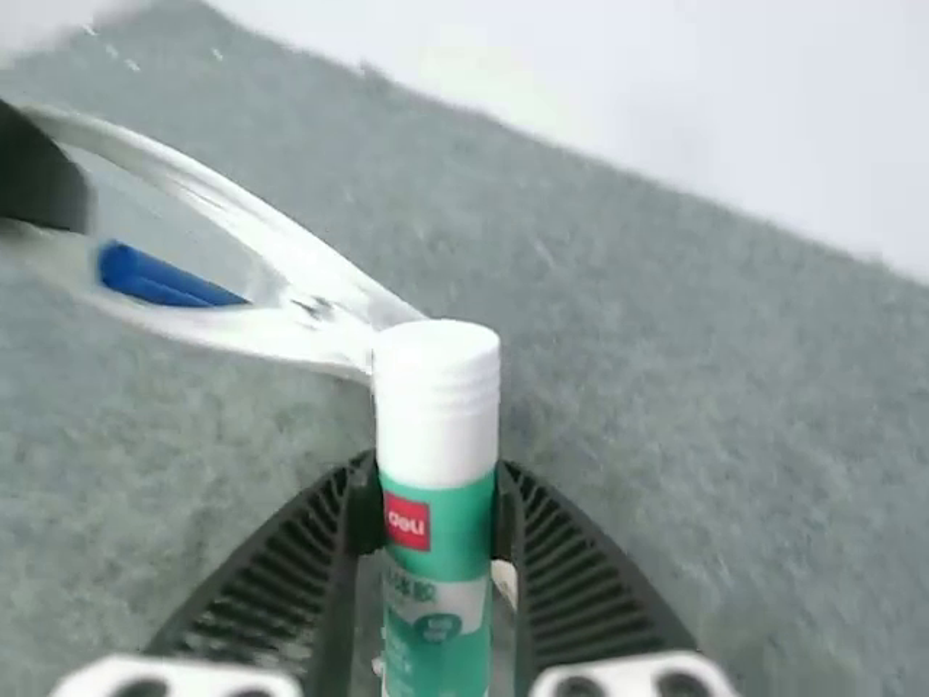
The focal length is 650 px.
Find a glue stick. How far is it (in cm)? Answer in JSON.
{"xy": [437, 366], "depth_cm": 10.9}
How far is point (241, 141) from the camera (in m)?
0.53
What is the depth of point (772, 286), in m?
0.43
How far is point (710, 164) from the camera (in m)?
0.48
